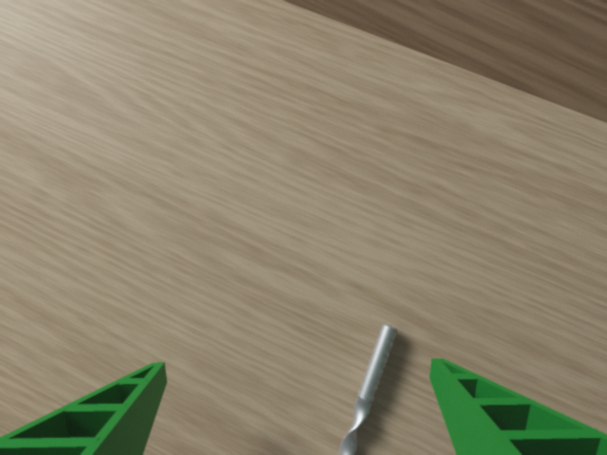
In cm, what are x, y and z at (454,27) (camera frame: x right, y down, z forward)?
(6.3, -8.3, 16.6)

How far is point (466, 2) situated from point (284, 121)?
0.09 meters

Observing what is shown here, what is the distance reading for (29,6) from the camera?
0.17 meters

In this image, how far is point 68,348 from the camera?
0.498 feet

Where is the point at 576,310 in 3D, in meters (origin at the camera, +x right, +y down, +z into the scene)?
(0.099, 0.030, 0.145)

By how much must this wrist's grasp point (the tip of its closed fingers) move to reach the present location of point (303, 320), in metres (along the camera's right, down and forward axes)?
(0.002, -0.010, 0.023)

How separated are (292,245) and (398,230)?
41mm

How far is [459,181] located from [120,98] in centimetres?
14.2

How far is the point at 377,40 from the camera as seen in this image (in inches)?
6.47

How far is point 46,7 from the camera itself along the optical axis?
174 mm

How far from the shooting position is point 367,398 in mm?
138

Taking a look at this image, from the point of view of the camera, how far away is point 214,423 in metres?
0.14

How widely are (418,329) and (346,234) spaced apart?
0.144ft

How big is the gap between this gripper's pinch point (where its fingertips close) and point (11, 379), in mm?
113

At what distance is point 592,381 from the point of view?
0.14 m

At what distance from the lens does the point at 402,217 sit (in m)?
0.15

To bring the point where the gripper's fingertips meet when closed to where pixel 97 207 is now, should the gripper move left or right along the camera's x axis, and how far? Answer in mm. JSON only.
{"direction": "left", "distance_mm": 81}

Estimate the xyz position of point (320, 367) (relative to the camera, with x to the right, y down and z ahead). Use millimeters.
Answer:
(6, 51, 146)

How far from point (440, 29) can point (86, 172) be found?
0.16 metres

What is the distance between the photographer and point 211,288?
0.15m

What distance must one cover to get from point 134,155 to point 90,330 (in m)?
0.07
